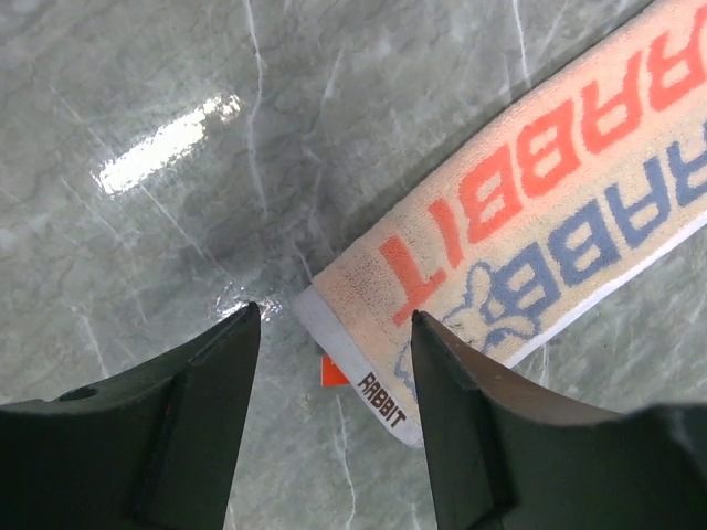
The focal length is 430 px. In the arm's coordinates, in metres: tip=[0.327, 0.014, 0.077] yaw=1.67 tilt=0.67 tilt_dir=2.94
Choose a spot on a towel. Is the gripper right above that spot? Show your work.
Towel: pixel (580, 184)
Spot straight below the gripper: (315, 281)
Error right in the image ≈ 0.143 m
Error up in the image ≈ 0.042 m
Image right, in the arm's axes = (cos(yaw), sin(yaw)) = (cos(1.67), sin(1.67)) = (-0.099, 0.995)
Image up, in the arm's axes = (-sin(yaw), cos(yaw)) = (-0.995, -0.099)
Move = error right × image right + error up × image up = 0.143 × (-0.099, 0.995) + 0.042 × (-0.995, -0.099) = (-0.056, 0.138) m
Target = tip + move = (0.327, 0.014) + (-0.056, 0.138) = (0.271, 0.152) m
Distance to move = √((-0.056)² + 0.138²) = 0.149 m
Lined up (within 0.02 m)? 0.149 ≥ 0.02, so no
